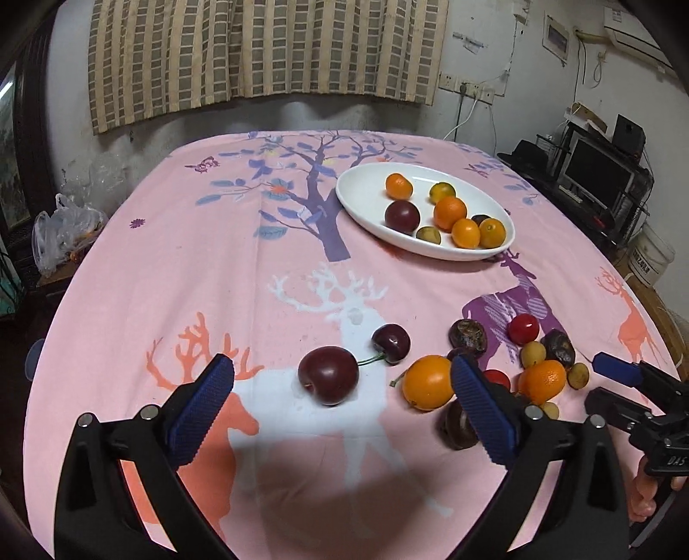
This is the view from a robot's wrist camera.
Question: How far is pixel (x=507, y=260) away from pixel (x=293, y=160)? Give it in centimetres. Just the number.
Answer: 39.6

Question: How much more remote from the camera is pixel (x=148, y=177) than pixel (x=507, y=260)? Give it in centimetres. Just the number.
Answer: 8.1

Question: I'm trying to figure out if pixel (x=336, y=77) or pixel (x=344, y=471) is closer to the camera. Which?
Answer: pixel (x=344, y=471)

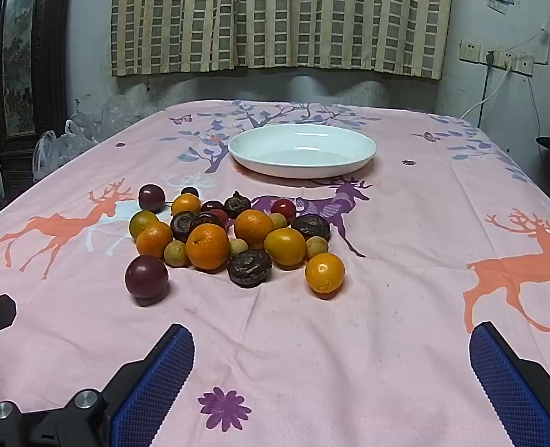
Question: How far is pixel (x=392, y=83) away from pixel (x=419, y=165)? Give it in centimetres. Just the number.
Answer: 83.1

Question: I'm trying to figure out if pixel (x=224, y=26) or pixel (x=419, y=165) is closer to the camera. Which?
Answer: pixel (x=419, y=165)

